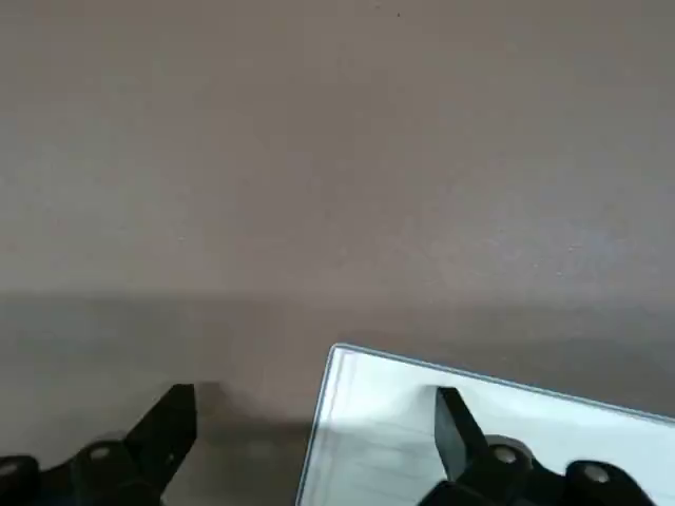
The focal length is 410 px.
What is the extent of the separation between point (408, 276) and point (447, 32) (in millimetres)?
99

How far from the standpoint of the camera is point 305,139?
0.158 metres

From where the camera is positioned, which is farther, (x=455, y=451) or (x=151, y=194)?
(x=151, y=194)

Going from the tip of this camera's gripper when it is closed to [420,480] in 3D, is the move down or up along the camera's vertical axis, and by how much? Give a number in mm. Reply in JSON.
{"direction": "down", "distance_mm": 27}

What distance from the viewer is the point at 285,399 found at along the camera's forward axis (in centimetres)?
15.2

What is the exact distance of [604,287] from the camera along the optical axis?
0.507 feet

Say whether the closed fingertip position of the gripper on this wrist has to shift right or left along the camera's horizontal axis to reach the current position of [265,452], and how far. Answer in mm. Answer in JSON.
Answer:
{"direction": "left", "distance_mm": 19}

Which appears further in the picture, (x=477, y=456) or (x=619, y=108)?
(x=619, y=108)

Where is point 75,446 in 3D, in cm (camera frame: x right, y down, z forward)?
(-9.8, 7.0, 15.0)

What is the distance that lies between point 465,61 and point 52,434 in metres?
0.213

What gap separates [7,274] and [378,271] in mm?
141

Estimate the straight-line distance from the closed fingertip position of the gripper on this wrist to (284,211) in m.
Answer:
0.070

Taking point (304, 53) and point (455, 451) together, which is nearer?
point (455, 451)

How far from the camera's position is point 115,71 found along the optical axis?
0.160m

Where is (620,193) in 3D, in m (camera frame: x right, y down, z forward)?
(0.109, -0.025, 0.157)

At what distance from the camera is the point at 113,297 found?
15.4cm

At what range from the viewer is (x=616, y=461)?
0.449ft

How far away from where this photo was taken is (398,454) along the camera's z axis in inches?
5.65

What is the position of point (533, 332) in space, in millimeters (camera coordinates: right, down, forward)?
(73, 28, 153)

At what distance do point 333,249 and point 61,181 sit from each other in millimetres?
109

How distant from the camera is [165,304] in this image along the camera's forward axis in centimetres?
15.4

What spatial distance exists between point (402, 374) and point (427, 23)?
13.6 centimetres

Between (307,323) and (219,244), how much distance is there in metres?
0.045

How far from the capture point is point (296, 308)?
0.154 meters

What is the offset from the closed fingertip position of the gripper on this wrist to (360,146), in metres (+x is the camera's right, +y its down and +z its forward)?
(0.016, -0.094, 0.002)
